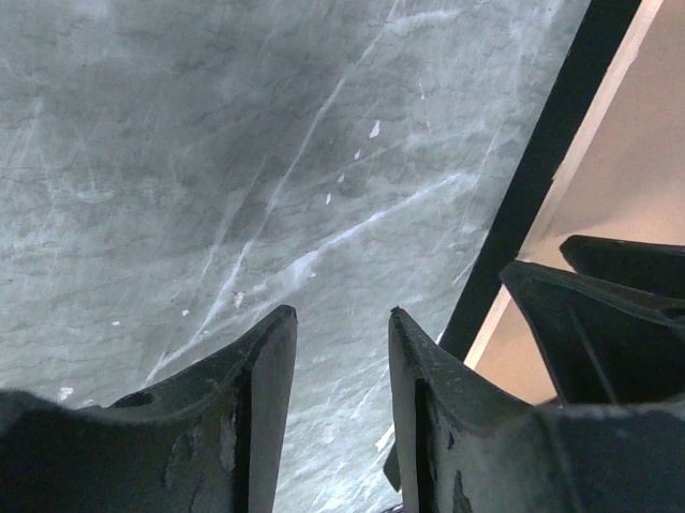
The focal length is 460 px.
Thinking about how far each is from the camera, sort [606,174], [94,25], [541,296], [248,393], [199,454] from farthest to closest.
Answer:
[606,174], [541,296], [94,25], [248,393], [199,454]

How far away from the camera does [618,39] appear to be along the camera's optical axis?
18.8 cm

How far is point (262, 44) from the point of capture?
132 mm

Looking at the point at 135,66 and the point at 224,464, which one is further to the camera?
the point at 135,66

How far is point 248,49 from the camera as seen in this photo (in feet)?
0.431

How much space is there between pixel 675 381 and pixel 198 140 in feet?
0.590

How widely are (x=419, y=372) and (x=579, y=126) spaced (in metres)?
0.169

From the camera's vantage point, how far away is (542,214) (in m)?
0.229

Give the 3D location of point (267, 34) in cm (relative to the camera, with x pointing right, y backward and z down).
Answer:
(-2.1, -13.2, -6.3)

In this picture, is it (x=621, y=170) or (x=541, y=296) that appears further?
(x=621, y=170)

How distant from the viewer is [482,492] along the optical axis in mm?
50

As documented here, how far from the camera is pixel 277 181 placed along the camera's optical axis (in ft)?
0.526

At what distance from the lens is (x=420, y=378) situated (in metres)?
0.086

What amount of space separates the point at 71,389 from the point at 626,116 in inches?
10.69

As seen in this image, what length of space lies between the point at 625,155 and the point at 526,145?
7.3cm

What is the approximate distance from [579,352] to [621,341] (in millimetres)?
22

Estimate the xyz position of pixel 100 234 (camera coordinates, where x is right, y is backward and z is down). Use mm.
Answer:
(-72, -140, -7)

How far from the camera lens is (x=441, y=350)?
103 millimetres

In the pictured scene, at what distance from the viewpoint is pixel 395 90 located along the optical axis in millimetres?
163

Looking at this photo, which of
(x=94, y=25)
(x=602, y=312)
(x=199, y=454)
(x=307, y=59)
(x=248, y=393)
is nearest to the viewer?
(x=199, y=454)

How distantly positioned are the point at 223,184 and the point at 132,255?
0.036m

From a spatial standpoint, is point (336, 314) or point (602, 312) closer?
point (602, 312)

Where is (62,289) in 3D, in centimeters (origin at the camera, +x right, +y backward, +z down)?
(-8.6, -14.4, 1.0)
